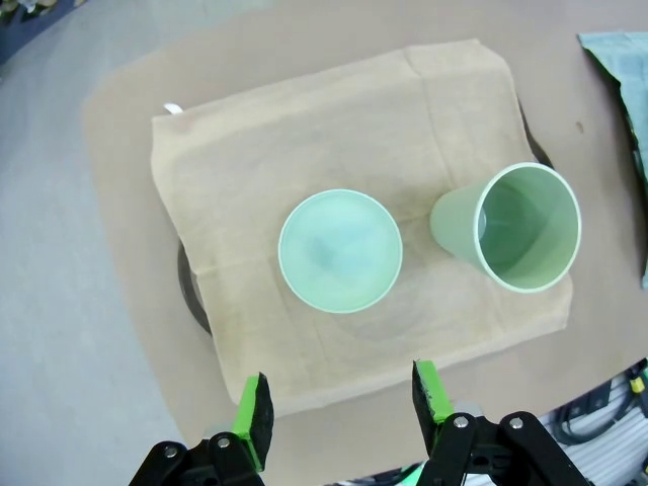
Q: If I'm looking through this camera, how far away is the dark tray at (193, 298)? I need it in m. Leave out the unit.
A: 0.409
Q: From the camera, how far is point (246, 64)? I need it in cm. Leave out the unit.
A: 38.3
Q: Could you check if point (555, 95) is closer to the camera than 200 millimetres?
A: no
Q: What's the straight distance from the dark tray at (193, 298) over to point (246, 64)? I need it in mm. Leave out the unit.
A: 279
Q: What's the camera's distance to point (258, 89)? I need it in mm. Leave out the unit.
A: 386
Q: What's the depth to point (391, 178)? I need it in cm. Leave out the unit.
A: 39.6
